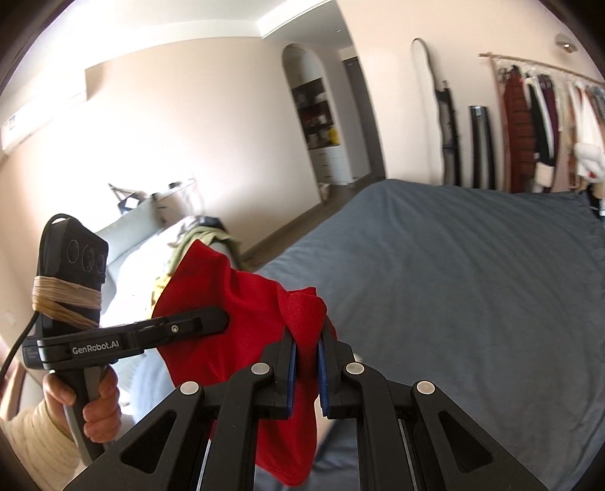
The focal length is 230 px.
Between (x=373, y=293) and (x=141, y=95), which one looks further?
(x=141, y=95)

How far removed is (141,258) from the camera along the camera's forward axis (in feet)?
3.471

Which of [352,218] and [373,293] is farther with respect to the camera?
[352,218]

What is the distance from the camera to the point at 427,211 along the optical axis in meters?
0.939

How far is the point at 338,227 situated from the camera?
1.019m

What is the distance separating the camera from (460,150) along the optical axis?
124.4 centimetres

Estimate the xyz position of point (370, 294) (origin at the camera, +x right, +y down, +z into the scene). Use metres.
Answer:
(0.177, 0.097, 0.621)

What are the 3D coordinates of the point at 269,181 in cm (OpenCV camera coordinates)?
(-33.0, -71.8, 208.0)

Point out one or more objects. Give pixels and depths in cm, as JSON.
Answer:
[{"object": "red pants", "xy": [235, 302], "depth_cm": 14.3}]

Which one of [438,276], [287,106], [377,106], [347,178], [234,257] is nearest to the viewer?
[438,276]

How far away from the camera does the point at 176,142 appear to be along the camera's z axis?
1403 mm

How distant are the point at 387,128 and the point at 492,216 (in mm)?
1171

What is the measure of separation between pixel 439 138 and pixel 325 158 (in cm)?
214.6

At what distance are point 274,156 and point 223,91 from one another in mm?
805

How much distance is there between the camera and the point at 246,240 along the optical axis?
2.067m

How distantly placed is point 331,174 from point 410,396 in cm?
347.8

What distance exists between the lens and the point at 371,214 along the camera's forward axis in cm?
104.9

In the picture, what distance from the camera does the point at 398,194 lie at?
1.171 meters
